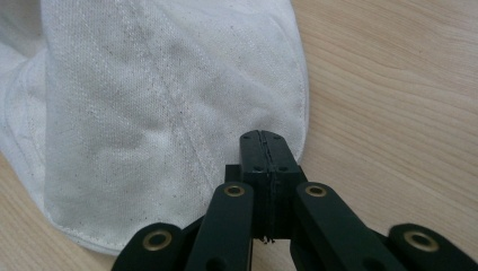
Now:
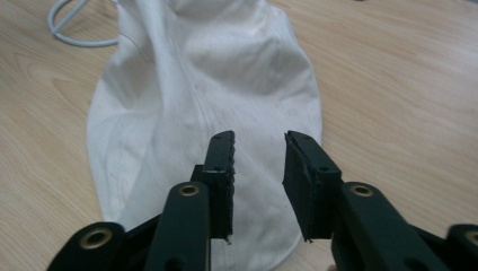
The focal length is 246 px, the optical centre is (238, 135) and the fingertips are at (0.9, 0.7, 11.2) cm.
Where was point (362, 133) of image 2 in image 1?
[365, 60]
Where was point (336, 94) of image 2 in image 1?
[331, 14]
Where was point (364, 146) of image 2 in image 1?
[367, 75]
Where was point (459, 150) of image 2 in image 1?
out of view
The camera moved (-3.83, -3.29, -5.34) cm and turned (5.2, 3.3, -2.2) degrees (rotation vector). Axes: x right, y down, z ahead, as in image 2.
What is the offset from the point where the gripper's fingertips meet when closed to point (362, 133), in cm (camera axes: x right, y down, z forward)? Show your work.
Same point in image 1: (365, 60)
Lens distortion: small
Without the rotation = (365, 60) rotated by (-5.2, -3.3, 2.2) degrees = (347, 90)
Disparity in y = 90 - 133 = -43 px
Pixels from centre = 90 - 135 = -45 px
Depth = (focal length · move down - pixels from centre · move ahead) / disparity = (246 · (-3.29) - (-45) · (-5.34)) / (-43) = (-809.34 - 240.3) / (-43) = -1049.64 / (-43) = 24.4 cm
Right of the camera = (x - centre x) · depth / focal length = (362 - 238) · 24.4 / 246 = 12.3 cm
Down from the camera = (y - centre y) · depth / focal length = (133 - 135) · 24.4 / 246 = -0.2 cm
From the fingertips = (right, down, depth) - fingertips = (12.3, -0.2, 24.4) - (0.9, 0.7, 11.2) = (11.4, -0.9, 13.2) cm
Between the fingers? no
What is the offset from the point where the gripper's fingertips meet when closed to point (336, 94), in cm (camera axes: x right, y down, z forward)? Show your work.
Same point in image 1: (331, 14)
Lens distortion: small
Without the rotation = (331, 14) rotated by (-5.2, -3.3, 2.2) degrees = (316, 46)
Disparity in y = 46 - 94 = -48 px
Pixels from centre = 46 - 135 = -89 px
Depth = (focal length · move down - pixels from centre · move ahead) / disparity = (246 · (-3.29) - (-89) · (-5.34)) / (-48) = (-809.34 - 475.26) / (-48) = -1284.6 / (-48) = 26.8 cm
Right of the camera = (x - centre x) · depth / focal length = (336 - 238) · 26.8 / 246 = 10.7 cm
Down from the camera = (y - centre y) · depth / focal length = (94 - 135) · 26.8 / 246 = -4.5 cm
From the fingertips = (right, down, depth) - fingertips = (10.7, -4.5, 26.8) - (0.9, 0.7, 11.2) = (9.8, -5.2, 15.6) cm
Between the fingers? no
